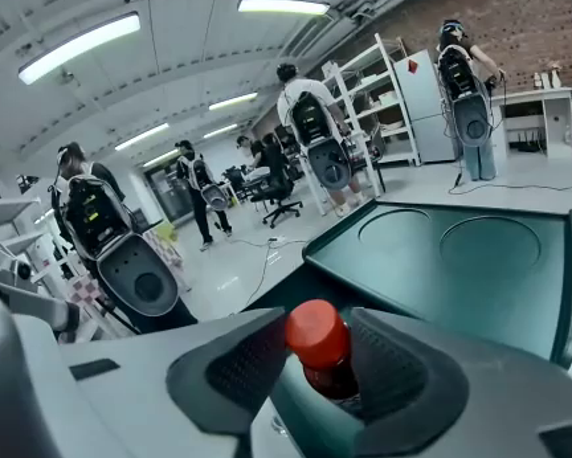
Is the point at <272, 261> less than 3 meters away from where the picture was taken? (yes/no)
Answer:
Yes
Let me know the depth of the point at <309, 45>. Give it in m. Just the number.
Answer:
2.887
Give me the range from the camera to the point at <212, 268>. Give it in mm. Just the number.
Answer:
2524
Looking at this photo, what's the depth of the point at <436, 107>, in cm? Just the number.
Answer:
185.6
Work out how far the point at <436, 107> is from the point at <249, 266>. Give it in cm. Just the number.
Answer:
301.6
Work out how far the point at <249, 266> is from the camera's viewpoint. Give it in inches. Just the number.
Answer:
83.8
